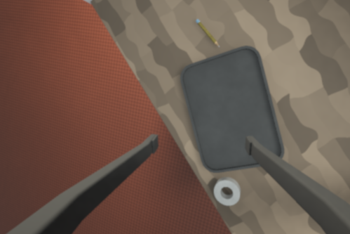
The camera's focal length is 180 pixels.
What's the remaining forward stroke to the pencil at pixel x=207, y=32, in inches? About 12 inches
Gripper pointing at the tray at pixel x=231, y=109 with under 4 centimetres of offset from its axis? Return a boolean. False
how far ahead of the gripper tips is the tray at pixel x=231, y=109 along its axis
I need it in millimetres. About 282 millimetres
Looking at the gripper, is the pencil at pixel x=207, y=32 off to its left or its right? Right
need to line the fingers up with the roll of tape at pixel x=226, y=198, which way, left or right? Right
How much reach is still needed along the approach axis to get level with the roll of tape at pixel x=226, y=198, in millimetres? About 245 millimetres
